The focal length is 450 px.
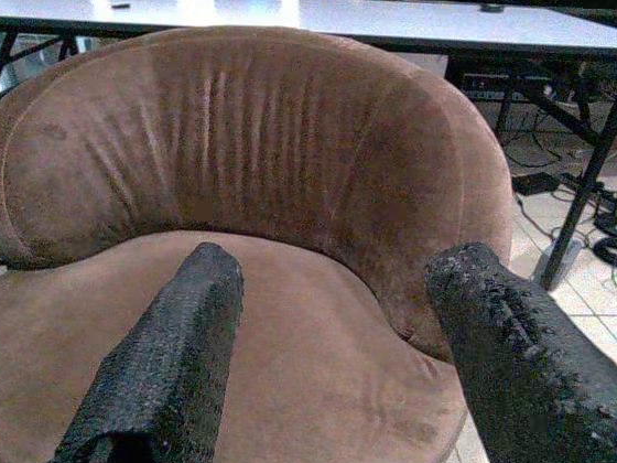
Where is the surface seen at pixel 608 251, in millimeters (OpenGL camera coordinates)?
(1028, -70, -1545)

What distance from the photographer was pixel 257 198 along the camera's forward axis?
2.784 ft

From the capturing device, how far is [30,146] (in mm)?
706

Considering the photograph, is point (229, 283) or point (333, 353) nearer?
point (229, 283)

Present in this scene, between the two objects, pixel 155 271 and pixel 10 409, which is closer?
pixel 10 409

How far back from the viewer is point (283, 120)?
0.810m

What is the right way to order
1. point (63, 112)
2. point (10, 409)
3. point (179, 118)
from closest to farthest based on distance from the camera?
point (10, 409), point (63, 112), point (179, 118)

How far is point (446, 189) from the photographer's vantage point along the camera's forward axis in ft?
2.019

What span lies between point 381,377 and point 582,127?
3.114 ft

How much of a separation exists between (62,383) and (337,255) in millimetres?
481

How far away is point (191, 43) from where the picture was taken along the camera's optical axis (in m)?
0.834

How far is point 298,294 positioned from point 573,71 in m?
0.895

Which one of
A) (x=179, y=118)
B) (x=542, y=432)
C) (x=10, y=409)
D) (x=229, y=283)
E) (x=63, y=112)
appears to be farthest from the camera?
(x=179, y=118)

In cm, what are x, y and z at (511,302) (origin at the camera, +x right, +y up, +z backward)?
(3.4, -1.2, -7.6)

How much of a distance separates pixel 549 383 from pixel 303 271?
0.730 m

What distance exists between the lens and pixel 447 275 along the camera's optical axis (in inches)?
3.83

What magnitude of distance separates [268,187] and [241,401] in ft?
1.346

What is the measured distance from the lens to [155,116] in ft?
2.678

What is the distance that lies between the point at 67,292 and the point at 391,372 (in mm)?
510

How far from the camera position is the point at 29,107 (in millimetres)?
718

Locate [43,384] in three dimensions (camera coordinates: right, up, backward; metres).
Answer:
(-0.335, -0.193, -0.558)

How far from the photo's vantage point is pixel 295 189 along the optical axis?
2.707ft

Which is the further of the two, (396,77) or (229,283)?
(396,77)
